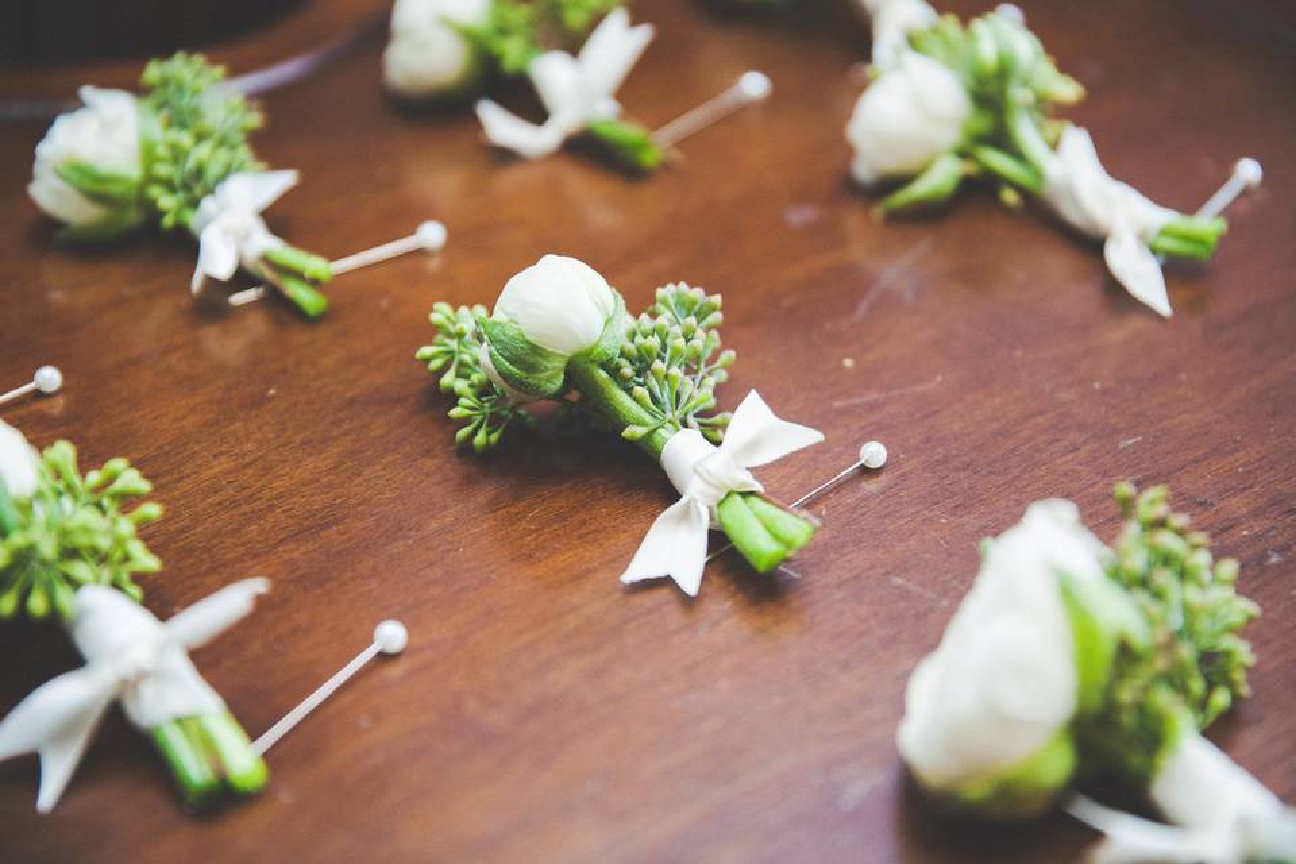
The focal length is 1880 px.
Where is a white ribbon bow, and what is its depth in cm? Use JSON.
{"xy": [710, 488], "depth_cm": 35.2}
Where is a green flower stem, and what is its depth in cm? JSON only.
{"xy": [735, 509], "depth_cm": 35.1}
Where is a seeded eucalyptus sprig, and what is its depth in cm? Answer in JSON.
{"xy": [1175, 640], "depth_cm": 29.9}
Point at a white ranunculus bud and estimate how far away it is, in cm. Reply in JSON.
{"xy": [1002, 660], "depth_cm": 29.0}
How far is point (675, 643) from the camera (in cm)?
34.1
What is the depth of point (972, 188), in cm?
45.2
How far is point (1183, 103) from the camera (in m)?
0.477
